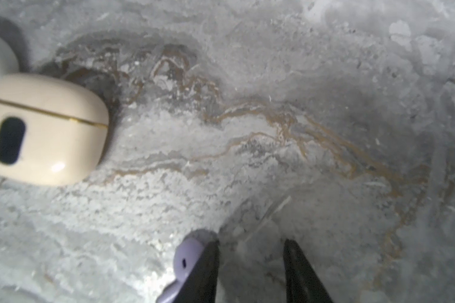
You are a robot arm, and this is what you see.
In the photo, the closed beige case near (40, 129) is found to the left of the gripper.
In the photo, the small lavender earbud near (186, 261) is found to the left of the gripper.
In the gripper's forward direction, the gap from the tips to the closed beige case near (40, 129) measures 0.015 m.
